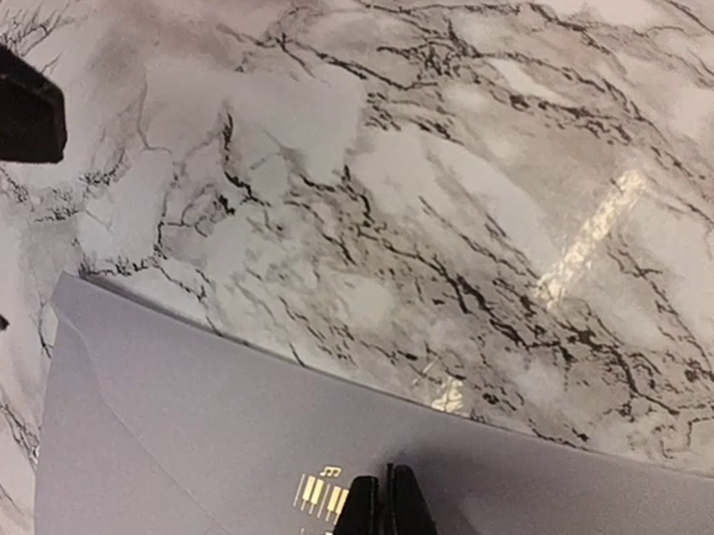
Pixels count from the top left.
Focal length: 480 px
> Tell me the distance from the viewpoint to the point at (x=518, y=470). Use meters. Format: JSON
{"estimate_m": 0.090}
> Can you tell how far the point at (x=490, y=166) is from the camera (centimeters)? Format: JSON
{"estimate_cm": 10.2}
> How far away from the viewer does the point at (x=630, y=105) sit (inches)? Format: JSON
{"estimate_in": 3.7}
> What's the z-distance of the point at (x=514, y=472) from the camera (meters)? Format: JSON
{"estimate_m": 0.090}
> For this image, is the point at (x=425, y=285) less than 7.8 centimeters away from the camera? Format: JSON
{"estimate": false}
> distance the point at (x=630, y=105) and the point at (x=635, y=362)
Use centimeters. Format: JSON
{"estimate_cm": 5.8}
